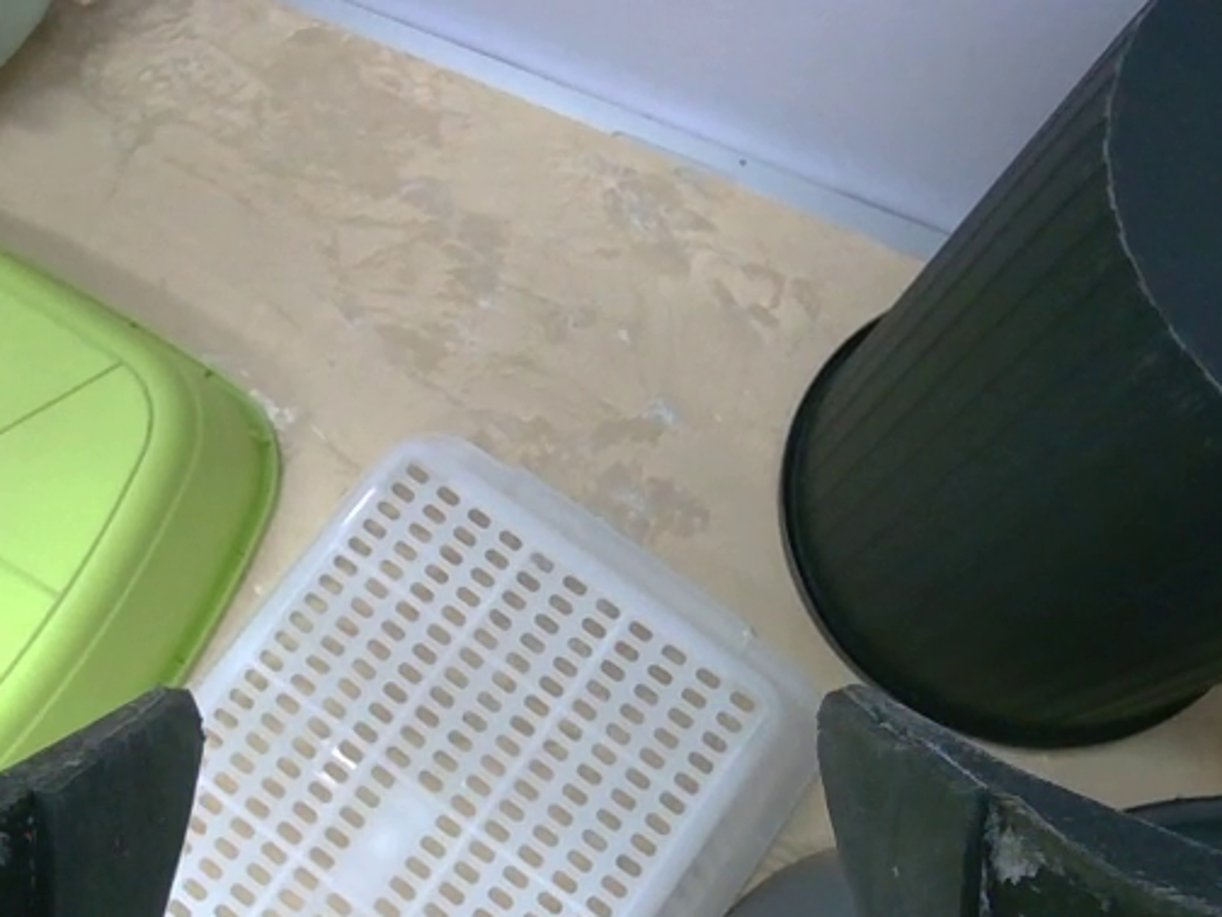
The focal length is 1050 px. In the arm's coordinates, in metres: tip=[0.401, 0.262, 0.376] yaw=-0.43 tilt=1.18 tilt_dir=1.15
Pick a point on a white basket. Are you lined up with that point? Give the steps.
White basket: pixel (507, 728)
Spot straight below the gripper: (534, 829)
Error right in the picture ≈ -0.010 m
Error up in the picture ≈ 0.038 m
Picture right, in the arm's axes = (cos(yaw), sin(yaw)) = (cos(-0.43), sin(-0.43)) = (0.909, -0.417)
Picture up, in the arm's axes = (-sin(yaw), cos(yaw)) = (0.417, 0.909)
Move = error right * picture right + error up * picture up = -0.010 * (0.909, -0.417) + 0.038 * (0.417, 0.909) = (0.007, 0.039) m
Target = tip + move = (0.401, 0.262) + (0.007, 0.039) = (0.408, 0.301) m
Distance to move = sqrt(0.007^2 + 0.039^2) = 0.040 m
Lined up (within 0.02 m)? 0.040 >= 0.02, so no
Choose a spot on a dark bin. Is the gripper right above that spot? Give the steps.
Dark bin: pixel (1157, 454)
Spot straight below the gripper: (534, 829)
Error right in the picture ≈ 0.169 m
Error up in the picture ≈ 0.085 m
Picture right, in the arm's axes = (cos(yaw), sin(yaw)) = (cos(-0.43), sin(-0.43)) = (0.909, -0.417)
Picture up, in the arm's axes = (-sin(yaw), cos(yaw)) = (0.417, 0.909)
Move = error right * picture right + error up * picture up = 0.169 * (0.909, -0.417) + 0.085 * (0.417, 0.909) = (0.189, 0.007) m
Target = tip + move = (0.401, 0.262) + (0.189, 0.007) = (0.590, 0.269) m
Distance to move = sqrt(0.189^2 + 0.007^2) = 0.189 m
Lined up (within 0.02 m)? 0.189 >= 0.02, so no
